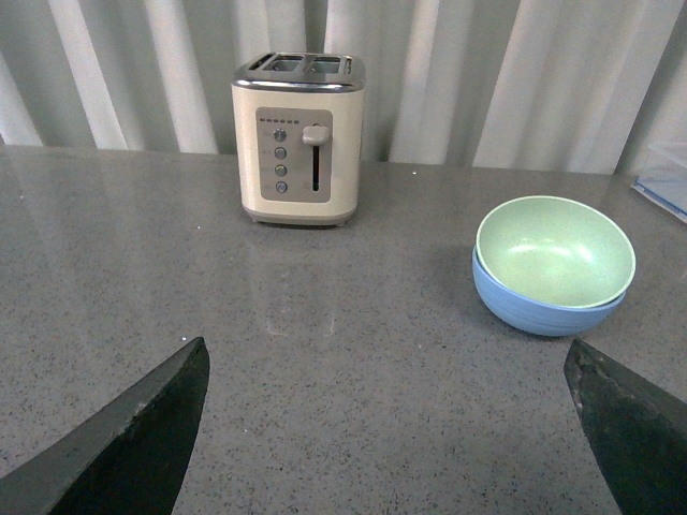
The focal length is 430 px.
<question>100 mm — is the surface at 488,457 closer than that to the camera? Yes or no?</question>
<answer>no</answer>
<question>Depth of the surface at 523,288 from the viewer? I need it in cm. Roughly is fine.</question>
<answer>44</answer>
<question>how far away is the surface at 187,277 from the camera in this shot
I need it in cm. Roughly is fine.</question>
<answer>46</answer>
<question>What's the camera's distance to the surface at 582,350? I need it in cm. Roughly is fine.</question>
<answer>10</answer>
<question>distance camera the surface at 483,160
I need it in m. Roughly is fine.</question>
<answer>0.78</answer>
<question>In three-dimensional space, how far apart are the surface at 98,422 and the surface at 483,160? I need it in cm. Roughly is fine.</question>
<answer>80</answer>
